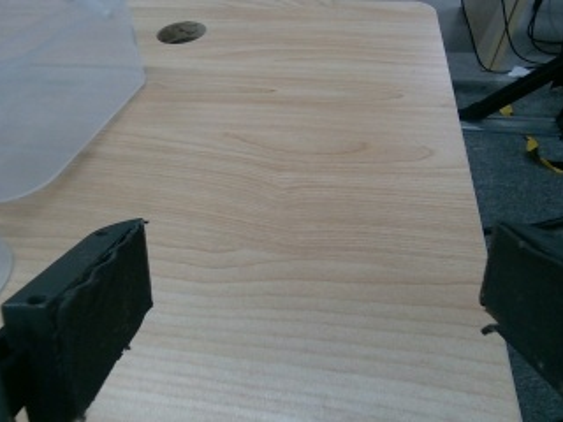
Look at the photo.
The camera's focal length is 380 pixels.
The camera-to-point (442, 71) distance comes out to 0.313 m.
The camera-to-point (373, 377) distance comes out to 0.163 m.
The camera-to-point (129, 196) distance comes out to 0.241 m.
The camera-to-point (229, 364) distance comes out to 0.170 m.
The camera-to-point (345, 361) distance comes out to 0.168 m.
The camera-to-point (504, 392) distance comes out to 0.156 m.
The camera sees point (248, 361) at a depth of 0.170 m.
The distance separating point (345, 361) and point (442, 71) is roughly 0.254 m.
